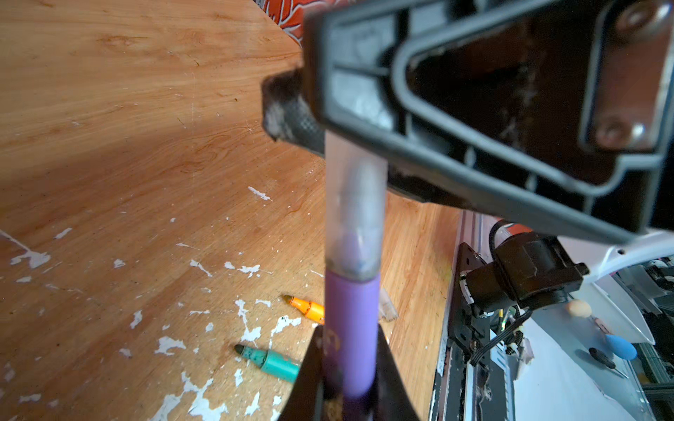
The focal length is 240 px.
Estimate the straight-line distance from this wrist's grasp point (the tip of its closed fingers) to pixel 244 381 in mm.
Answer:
149

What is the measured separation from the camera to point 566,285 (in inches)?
10.77

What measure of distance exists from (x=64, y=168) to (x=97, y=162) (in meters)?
0.021

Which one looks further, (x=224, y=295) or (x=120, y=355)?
(x=224, y=295)

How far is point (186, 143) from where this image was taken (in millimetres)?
276

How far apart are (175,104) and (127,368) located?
0.268m

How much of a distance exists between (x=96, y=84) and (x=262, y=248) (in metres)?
0.246

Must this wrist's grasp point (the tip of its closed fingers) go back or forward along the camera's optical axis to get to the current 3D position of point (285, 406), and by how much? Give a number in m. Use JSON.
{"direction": "back", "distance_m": 0.037}

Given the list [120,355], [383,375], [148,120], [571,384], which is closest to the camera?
[383,375]

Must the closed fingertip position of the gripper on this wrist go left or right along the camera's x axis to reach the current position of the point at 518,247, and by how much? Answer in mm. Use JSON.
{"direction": "right", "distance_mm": 236}

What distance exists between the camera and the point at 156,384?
6.48 inches

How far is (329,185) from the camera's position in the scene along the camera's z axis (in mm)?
53

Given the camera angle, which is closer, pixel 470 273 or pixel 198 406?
pixel 198 406

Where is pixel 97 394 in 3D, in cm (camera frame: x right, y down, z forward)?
(-15.5, 11.4, 15.0)

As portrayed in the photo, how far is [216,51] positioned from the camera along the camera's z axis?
0.395 m

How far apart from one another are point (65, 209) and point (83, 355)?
108 millimetres

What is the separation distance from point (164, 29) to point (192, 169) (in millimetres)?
252

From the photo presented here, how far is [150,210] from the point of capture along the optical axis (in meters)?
0.220

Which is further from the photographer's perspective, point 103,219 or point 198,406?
point 103,219

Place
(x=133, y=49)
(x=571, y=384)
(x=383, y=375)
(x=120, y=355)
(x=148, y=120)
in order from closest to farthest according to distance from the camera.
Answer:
(x=383, y=375)
(x=120, y=355)
(x=148, y=120)
(x=133, y=49)
(x=571, y=384)

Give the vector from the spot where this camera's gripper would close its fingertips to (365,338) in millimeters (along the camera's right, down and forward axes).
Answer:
(7, -18, -33)

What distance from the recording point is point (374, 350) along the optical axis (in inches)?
2.53

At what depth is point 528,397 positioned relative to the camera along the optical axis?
340mm

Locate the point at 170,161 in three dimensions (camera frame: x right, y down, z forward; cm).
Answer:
(-18.6, -4.1, 25.4)

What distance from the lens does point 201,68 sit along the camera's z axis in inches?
13.99

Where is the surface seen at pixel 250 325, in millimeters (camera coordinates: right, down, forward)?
(-83, 104, 212)

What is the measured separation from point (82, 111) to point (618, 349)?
1.040 metres
